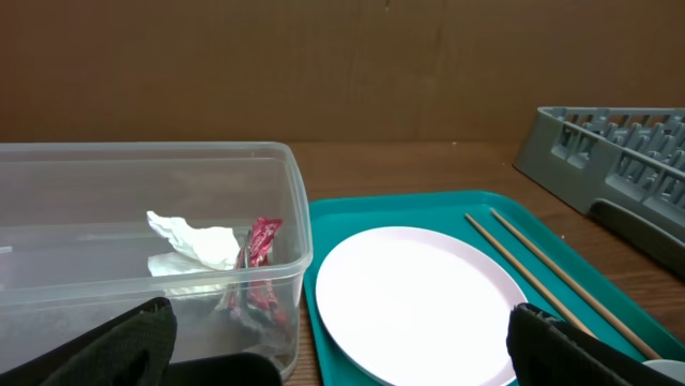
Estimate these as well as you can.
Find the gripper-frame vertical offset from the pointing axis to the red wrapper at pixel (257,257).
10.6 centimetres down.

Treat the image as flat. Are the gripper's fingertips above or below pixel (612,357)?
Above.

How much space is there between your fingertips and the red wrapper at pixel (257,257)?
21.3 centimetres.

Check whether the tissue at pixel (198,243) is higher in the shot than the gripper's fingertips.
Yes.

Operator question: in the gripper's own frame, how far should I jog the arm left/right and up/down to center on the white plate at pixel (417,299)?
6.8 centimetres right, then 15.2 centimetres down.

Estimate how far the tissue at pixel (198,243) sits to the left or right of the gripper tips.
12.2 centimetres left.

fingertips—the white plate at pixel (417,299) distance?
23.7 centimetres.

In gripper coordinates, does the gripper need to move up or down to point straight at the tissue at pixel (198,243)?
Down.

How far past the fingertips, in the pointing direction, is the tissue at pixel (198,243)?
17.4 centimetres.

